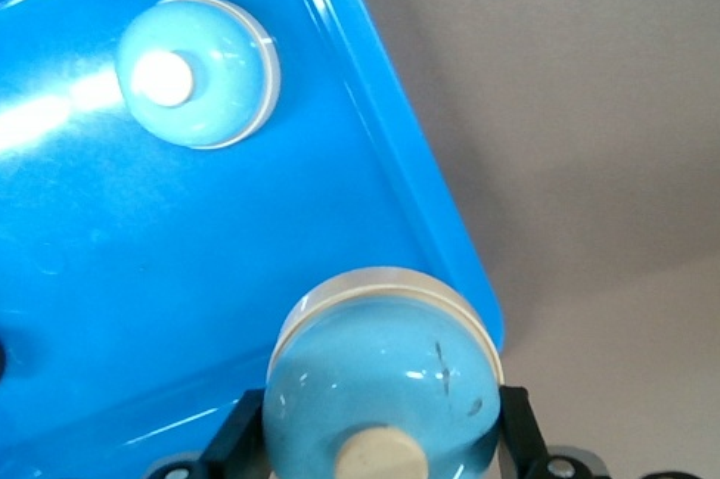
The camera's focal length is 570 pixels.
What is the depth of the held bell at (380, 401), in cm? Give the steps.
Physical size ≈ 5.5 cm
Edge pixels: (266, 393), (498, 410)
Size in pixels = sqrt((498 - 266)^2 + (410 - 393)^2) = 233 px
Depth = focal length * physical size / size in pixels = 570 * 5.5 / 233 = 13.5 cm
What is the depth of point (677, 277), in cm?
27.5
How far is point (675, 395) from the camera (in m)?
0.293
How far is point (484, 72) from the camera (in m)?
0.251
